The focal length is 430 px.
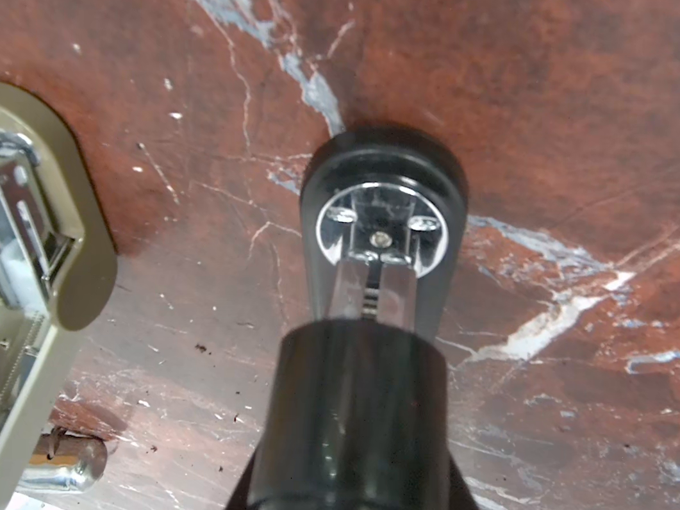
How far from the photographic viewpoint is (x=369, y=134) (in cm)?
8.5

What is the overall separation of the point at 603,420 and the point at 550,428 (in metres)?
0.018

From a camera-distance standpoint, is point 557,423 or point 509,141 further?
point 557,423

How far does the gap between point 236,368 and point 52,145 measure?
106mm

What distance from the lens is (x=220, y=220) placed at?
0.120m

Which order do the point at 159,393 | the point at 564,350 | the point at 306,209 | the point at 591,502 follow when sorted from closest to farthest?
the point at 306,209, the point at 564,350, the point at 591,502, the point at 159,393

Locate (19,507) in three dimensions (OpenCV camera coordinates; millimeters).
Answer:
(-373, 271, 552)

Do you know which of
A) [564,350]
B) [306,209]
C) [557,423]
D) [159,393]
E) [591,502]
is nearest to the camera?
[306,209]

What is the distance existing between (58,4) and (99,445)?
28.1 cm

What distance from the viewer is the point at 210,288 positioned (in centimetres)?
14.4

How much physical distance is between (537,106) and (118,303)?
154mm

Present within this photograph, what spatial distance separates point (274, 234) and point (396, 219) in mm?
42

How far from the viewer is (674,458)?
152 mm

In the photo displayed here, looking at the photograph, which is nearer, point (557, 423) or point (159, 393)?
point (557, 423)

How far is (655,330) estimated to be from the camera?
0.361 ft

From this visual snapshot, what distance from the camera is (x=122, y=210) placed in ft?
0.415

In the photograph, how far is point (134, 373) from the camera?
0.688 ft

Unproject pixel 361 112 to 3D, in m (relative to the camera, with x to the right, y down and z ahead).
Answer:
(0.004, -0.027, 0.086)

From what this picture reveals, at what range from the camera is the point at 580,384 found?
134mm

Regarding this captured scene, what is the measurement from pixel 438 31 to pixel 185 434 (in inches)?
9.65

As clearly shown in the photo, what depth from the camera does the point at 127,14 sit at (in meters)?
0.082

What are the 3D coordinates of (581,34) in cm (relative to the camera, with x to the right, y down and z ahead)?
(4.0, -3.4, 6.6)

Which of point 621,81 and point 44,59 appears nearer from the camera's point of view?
point 621,81
